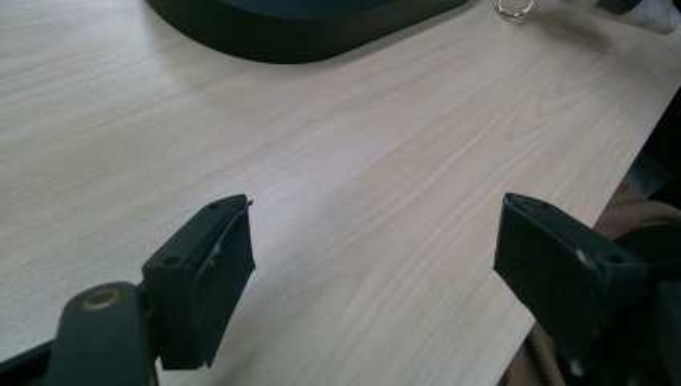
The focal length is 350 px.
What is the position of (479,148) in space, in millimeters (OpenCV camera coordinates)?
(84, -27, 210)

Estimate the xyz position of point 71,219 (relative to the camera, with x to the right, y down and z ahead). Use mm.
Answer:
(-100, 10, 129)

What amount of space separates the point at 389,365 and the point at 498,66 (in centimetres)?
22.8

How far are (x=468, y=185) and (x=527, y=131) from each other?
0.08 m

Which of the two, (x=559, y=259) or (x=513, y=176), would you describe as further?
(x=513, y=176)

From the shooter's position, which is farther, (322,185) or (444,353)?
(322,185)

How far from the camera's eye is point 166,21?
0.19 m

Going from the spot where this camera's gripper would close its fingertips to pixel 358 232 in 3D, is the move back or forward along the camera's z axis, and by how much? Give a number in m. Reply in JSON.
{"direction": "forward", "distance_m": 0.047}

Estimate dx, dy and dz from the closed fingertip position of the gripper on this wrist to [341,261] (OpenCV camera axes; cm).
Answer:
(-0.9, 2.2, 3.8)

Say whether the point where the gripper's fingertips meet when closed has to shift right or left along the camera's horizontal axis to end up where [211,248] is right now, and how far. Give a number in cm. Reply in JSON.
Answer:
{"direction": "left", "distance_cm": 3.6}

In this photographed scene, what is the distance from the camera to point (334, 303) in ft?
0.47

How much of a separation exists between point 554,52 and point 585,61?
3.3 centimetres

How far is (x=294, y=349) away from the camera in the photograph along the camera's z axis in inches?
5.10

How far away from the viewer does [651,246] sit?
27.6cm

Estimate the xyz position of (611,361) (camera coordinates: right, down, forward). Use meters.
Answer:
(0.054, 0.033, 0.069)

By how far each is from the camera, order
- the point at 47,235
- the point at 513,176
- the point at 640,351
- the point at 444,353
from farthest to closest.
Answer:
the point at 513,176 > the point at 444,353 > the point at 47,235 > the point at 640,351

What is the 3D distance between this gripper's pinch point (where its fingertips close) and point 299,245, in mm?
47

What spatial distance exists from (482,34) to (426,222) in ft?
0.62

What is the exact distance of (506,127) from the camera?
0.746ft

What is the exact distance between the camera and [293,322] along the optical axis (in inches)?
5.27

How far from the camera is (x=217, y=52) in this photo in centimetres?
18.7

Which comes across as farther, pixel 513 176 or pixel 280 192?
pixel 513 176

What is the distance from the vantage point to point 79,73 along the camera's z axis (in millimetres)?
158

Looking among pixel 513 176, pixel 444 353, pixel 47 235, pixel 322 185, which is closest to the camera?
pixel 47 235

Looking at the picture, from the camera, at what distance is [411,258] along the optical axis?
6.37 inches

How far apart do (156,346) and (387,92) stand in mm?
183
